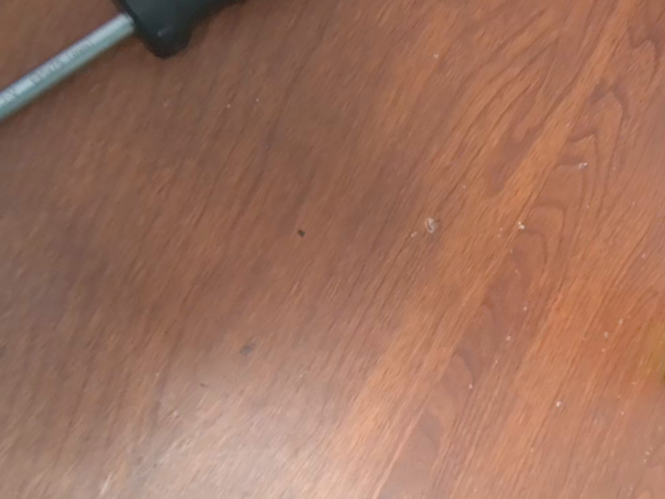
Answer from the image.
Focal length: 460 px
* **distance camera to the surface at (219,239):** 0.157 metres.
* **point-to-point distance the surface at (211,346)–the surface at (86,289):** 0.037 metres.
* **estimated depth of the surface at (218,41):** 0.152 metres.
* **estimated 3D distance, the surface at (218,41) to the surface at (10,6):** 0.047 metres.
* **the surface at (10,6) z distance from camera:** 0.138 metres.
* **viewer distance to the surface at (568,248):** 0.200 metres.
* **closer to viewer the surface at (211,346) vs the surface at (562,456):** The surface at (211,346).
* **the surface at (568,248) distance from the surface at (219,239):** 0.151 metres.
